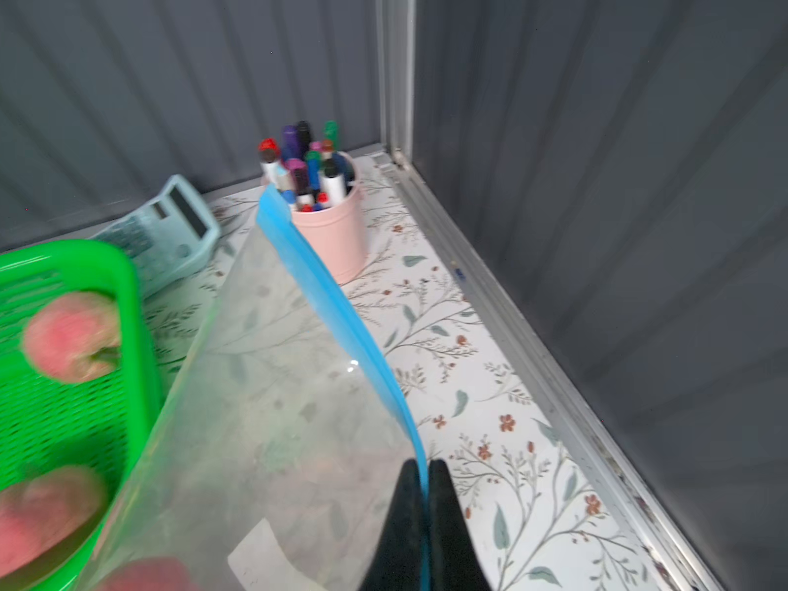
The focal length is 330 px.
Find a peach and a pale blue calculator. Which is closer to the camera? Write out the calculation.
Peach: pixel (73, 333), depth ≈ 27.8 cm
Pale blue calculator: pixel (168, 235), depth ≈ 39.4 cm
Comparison: 27.8 < 39.4
Closer to the camera: peach
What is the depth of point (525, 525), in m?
0.293
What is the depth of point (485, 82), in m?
0.362
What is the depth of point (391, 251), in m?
0.439
